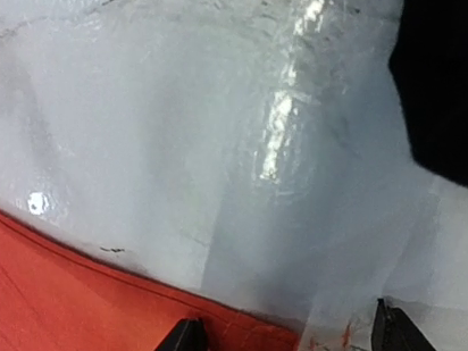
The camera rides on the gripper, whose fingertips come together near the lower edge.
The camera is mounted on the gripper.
Question: What would it take, sideways and vertically, for the arm to point at the orange cloth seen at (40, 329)?
(A) left 0.089 m and up 0.024 m
(B) right 0.089 m and down 0.024 m
(C) left 0.089 m and down 0.024 m
(D) right 0.089 m and up 0.024 m
Answer: (C) left 0.089 m and down 0.024 m

Question: Forward gap along the gripper's axis between gripper tips and the orange cloth?
Answer: 0.010 m.

